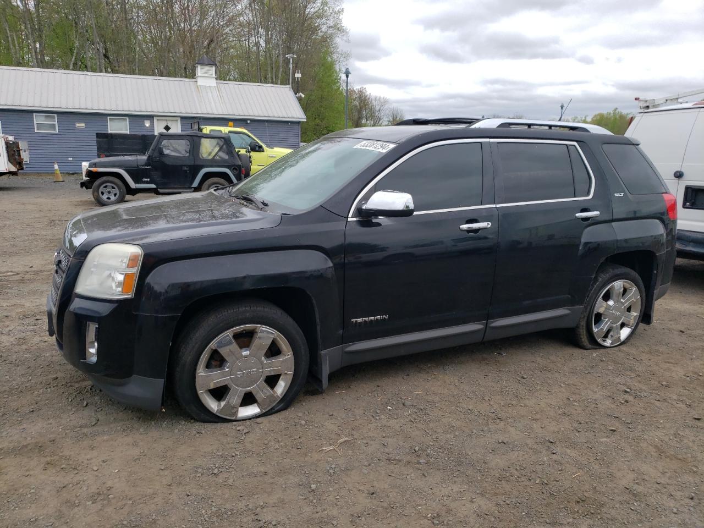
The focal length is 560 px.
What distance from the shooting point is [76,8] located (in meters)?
37.1

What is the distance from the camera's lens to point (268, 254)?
3256 mm

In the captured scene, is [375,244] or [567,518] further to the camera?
[375,244]

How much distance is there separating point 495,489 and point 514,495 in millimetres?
97

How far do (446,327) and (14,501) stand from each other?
270cm

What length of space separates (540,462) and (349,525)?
1193mm

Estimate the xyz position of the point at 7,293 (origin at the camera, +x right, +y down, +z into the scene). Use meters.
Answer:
(-3.66, 0.31, 5.93)

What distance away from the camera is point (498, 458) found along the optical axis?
10.2 feet

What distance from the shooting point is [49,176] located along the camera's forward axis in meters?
24.1

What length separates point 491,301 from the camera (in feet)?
13.4

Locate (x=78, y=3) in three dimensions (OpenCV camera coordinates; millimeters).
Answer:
(-18074, -17237, 36875)

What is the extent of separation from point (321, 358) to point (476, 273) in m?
1.27

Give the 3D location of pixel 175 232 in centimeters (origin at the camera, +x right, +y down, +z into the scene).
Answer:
(-100, -18, 315)

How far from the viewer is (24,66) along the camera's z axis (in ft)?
135

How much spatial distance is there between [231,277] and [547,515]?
2.02 m

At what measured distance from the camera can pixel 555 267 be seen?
4.27m

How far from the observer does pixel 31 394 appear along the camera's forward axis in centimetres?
362

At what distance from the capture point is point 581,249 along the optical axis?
434 cm

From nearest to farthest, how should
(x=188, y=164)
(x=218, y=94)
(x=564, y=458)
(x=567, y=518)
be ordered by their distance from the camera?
(x=567, y=518)
(x=564, y=458)
(x=188, y=164)
(x=218, y=94)

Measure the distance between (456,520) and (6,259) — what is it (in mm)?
7360

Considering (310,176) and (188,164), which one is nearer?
(310,176)

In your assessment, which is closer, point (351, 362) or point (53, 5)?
point (351, 362)

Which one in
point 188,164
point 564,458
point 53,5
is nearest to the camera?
point 564,458
